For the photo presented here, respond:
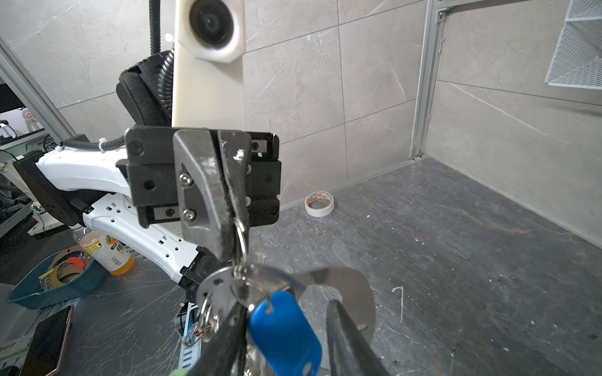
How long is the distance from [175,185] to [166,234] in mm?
323

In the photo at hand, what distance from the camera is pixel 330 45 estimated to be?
0.586 metres

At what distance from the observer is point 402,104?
2.383ft

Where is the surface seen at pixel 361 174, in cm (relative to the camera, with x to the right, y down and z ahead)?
(29.1, -5.1, 82.6)

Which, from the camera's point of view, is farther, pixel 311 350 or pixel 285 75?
pixel 285 75

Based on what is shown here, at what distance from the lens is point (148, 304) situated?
0.532 metres

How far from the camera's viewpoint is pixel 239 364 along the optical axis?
0.259ft

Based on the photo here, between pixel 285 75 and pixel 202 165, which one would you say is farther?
pixel 285 75

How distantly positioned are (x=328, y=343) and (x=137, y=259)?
775 mm

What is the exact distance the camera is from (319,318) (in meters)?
0.421

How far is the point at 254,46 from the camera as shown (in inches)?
21.41

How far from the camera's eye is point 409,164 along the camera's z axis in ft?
2.435

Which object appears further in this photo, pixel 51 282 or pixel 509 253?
pixel 51 282

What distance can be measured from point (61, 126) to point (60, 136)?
0.024 metres

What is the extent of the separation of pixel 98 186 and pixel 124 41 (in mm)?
373

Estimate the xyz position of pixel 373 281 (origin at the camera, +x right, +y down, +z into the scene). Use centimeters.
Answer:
(18.7, 18.9, 45.4)

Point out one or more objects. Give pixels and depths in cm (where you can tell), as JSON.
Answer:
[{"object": "blue key", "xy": [283, 329], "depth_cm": 8.2}, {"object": "flat silver key", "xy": [216, 289]}]

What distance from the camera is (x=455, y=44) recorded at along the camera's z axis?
590mm
